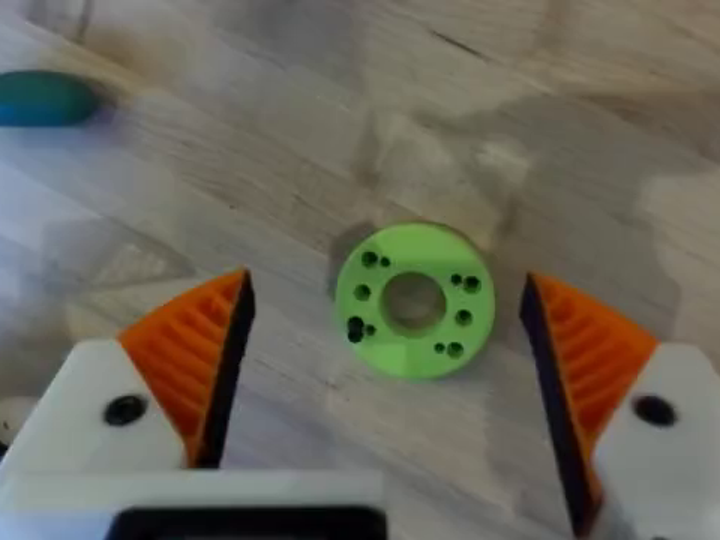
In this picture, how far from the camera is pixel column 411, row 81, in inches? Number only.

11.7

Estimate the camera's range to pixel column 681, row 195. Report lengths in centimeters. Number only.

27.7

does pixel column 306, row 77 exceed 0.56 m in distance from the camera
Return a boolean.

False

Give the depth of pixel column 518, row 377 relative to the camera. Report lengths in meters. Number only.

0.315

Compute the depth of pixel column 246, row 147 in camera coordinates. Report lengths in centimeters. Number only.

32.7

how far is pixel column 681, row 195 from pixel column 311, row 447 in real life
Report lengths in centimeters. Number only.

26.1

